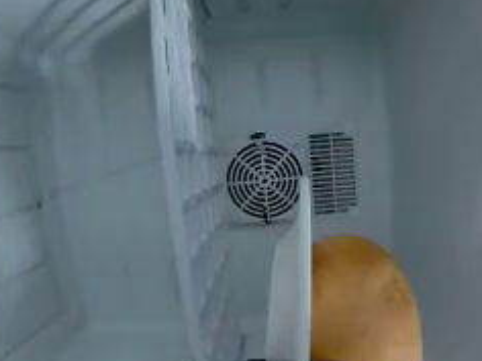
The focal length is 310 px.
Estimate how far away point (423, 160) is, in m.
0.25
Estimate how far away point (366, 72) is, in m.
0.30
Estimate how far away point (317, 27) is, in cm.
29.0
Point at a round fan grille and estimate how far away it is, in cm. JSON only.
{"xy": [266, 174], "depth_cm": 30.9}
